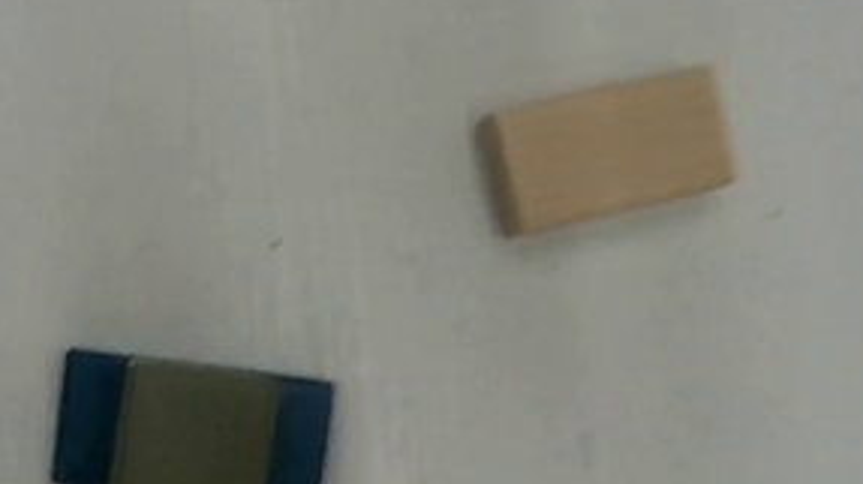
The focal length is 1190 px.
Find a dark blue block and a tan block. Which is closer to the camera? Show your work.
Dark blue block: pixel (97, 377), depth ≈ 24.9 cm
Tan block: pixel (638, 142), depth ≈ 28.1 cm
Compare the depths: 24.9 < 28.1
Answer: dark blue block
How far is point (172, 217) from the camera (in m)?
0.264
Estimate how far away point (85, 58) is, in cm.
25.7
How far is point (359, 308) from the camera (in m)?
0.278
